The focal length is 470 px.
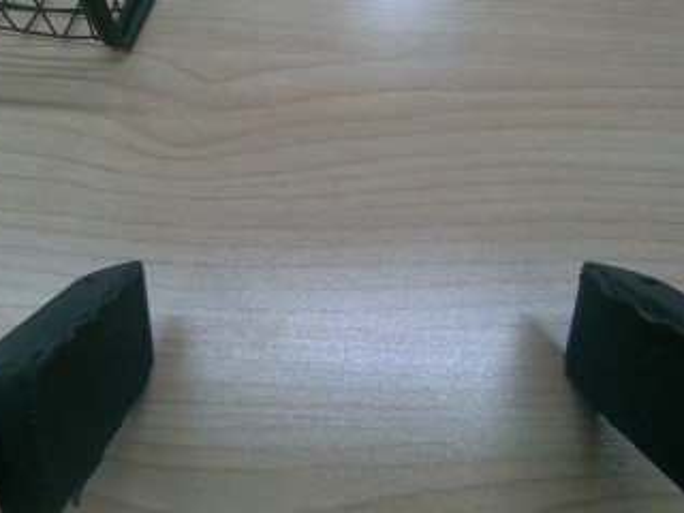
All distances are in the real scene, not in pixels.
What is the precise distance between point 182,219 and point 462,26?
109mm

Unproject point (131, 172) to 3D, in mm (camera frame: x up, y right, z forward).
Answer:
(23, -57, 122)

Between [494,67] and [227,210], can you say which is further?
[494,67]

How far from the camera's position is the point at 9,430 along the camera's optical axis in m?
0.051

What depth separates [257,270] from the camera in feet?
0.367

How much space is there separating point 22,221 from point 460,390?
11.5 centimetres

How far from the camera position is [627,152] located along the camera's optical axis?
0.133m

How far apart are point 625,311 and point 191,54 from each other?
134 mm

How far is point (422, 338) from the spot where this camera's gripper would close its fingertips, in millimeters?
20

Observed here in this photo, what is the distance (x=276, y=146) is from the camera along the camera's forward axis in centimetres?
12.8

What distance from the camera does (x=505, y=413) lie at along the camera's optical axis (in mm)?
101

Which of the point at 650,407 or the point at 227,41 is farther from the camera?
the point at 227,41

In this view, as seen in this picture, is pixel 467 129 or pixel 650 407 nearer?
pixel 650 407

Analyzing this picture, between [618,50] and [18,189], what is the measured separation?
0.599ft

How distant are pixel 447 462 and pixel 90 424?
68 millimetres

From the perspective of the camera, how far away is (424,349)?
106 mm

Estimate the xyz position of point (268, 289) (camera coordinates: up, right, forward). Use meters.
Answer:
(-0.008, -0.018, 0.110)

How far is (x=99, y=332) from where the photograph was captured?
6.5 centimetres

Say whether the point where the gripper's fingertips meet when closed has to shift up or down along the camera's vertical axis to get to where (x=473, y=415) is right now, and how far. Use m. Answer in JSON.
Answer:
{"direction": "down", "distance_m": 0.027}

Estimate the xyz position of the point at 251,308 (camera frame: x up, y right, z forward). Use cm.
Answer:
(-1.2, -2.1, 10.8)

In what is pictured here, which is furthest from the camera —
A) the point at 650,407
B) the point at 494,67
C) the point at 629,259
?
the point at 494,67

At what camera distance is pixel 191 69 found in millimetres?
140

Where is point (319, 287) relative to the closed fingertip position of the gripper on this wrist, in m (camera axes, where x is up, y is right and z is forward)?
(-0.001, -0.008, -0.002)

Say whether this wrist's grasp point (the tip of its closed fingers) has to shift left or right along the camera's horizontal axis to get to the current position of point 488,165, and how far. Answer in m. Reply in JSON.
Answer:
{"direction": "right", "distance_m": 0.037}

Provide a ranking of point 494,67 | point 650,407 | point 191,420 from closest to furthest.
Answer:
point 650,407
point 191,420
point 494,67

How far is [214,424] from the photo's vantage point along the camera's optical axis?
0.316ft
